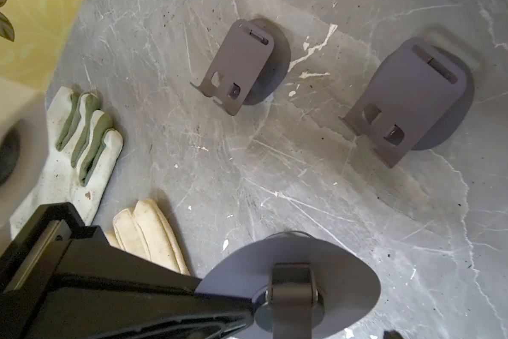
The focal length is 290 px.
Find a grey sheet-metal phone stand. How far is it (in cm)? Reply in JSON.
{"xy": [409, 110], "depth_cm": 22.6}
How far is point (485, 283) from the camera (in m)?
0.22
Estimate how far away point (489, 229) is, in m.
0.22
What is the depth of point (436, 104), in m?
0.22
